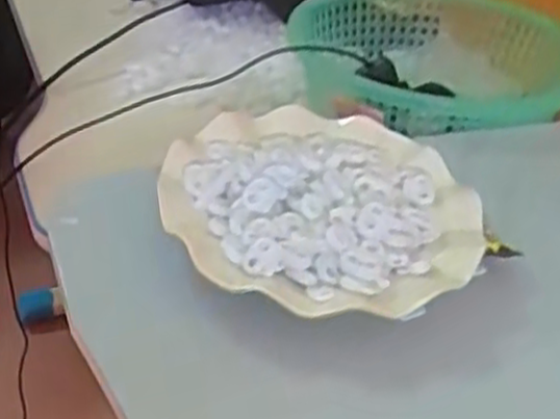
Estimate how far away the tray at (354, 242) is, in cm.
46.7
